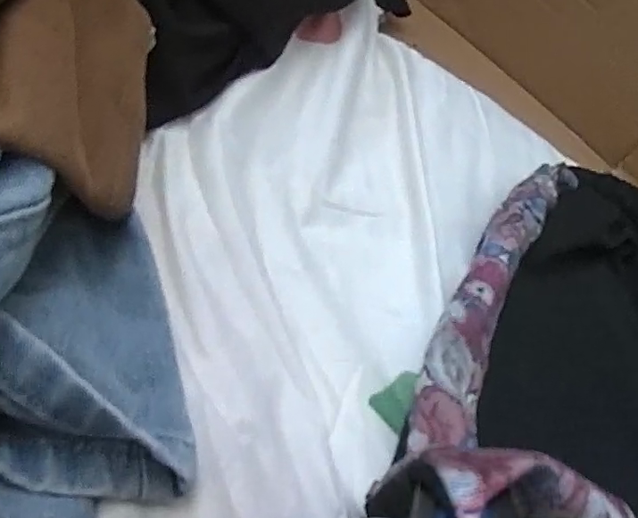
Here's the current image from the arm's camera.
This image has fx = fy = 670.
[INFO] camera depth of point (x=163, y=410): 21.8 cm.
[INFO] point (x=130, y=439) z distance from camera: 20.3 cm.
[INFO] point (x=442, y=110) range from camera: 45.4 cm.
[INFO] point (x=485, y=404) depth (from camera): 31.1 cm.
